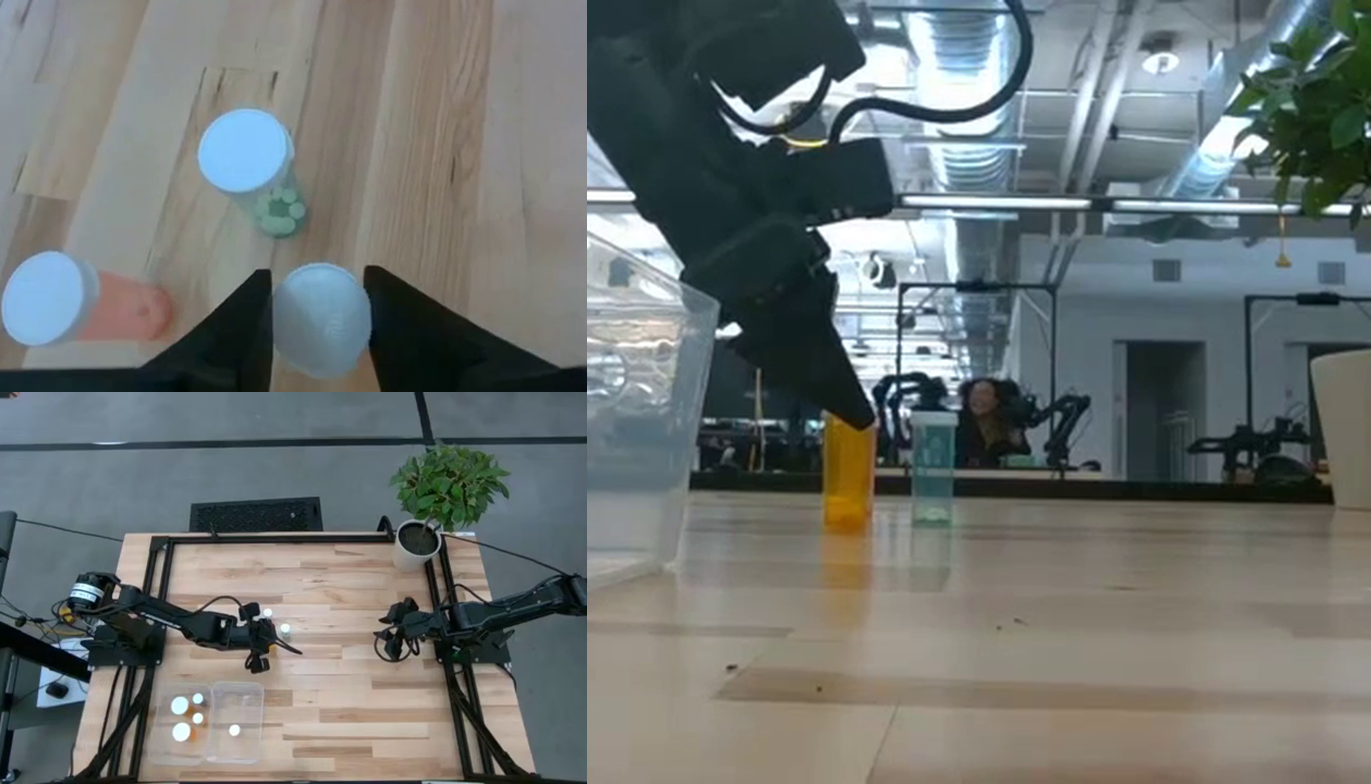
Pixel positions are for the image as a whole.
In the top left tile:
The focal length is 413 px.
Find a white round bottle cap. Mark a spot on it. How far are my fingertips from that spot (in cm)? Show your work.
Where the fingertips would meet: at (317, 288), depth ≈ 11.0 cm
White round bottle cap: at (321, 316), depth ≈ 9.8 cm
Forward = object depth − fingertip depth = 9.8 − 11.0 = -1.2 cm
Right of the fingertips ≈ 0.0 cm
Down from the fingertips ≈ 0.5 cm
Distance = √(forward² + right² + down²) = √((-1.2)² + 0.0² + 0.5²) = 1.3 cm
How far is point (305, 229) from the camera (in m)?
0.171
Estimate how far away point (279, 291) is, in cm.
10.4
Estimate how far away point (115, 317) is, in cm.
13.4
